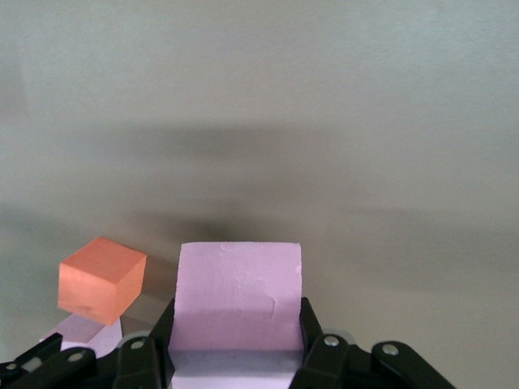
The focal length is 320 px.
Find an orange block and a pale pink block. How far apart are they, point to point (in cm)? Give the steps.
Orange block: pixel (101, 275), depth ≈ 30.6 cm
Pale pink block: pixel (238, 296), depth ≈ 14.1 cm
Gap in the image plane ≈ 15.1 cm
Depth gap = 30.6 - 14.1 = 16.5 cm
Total distance = √(gap in the image plane² + depth gap²) = √(15.1² + 16.5²) = 22.4 cm
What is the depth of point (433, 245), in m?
0.287
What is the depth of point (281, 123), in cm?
27.7
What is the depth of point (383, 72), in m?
0.248
